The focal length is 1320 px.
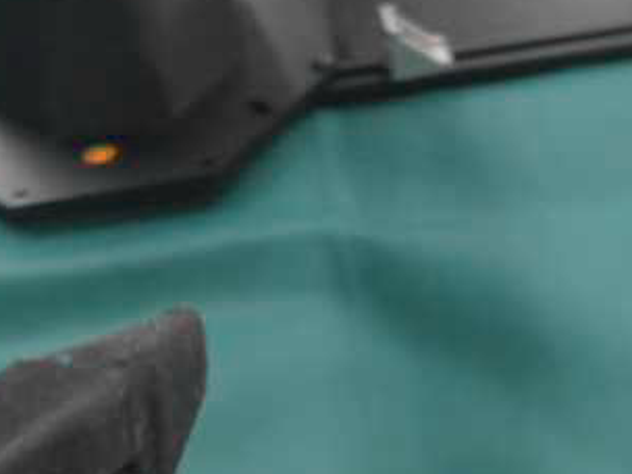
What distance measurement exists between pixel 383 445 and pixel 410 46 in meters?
0.203

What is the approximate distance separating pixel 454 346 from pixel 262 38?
0.194 meters

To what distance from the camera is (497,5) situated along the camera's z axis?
2.199 ft

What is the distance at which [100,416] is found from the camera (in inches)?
5.10

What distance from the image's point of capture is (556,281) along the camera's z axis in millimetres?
528

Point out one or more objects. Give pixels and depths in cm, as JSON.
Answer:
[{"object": "teal cloth", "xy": [608, 219], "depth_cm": 55.0}]

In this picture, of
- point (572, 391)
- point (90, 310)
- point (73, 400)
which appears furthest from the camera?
point (90, 310)

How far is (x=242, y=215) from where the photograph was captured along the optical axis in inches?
22.33

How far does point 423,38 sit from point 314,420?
205 mm

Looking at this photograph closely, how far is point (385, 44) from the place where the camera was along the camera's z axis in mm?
635

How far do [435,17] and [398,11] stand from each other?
0.79 inches

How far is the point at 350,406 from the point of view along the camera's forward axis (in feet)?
1.641

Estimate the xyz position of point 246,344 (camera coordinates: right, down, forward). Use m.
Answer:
(-0.028, 0.042, 0.526)

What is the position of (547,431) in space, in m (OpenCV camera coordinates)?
(0.085, 0.072, 0.481)

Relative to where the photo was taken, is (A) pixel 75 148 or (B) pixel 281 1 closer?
(A) pixel 75 148

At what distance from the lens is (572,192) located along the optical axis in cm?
56.4

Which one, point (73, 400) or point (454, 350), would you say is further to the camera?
point (454, 350)

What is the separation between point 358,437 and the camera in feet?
1.605
